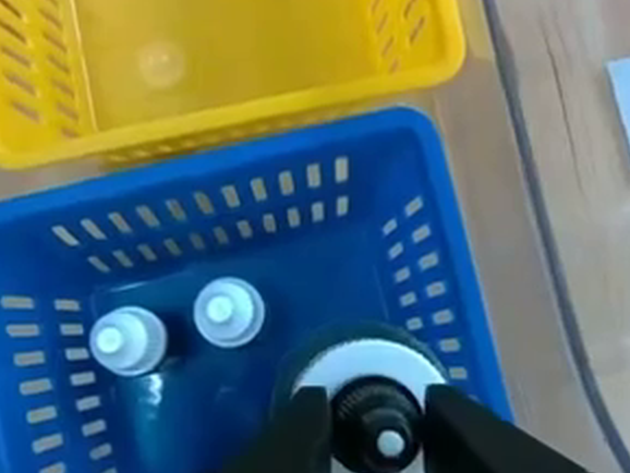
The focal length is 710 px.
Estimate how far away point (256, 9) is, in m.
0.217
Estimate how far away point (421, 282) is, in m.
0.179
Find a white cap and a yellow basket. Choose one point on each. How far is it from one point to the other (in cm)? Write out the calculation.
White cap: at (227, 308), depth ≈ 17.1 cm
Yellow basket: at (175, 33), depth ≈ 21.7 cm
Difference across the image ≈ 8.7 cm
Depth difference = 21.7 - 17.1 = 4.6 cm
Total distance = √(difference across the image² + depth difference²) = √(8.7² + 4.6²) = 9.8 cm
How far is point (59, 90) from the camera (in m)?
0.196
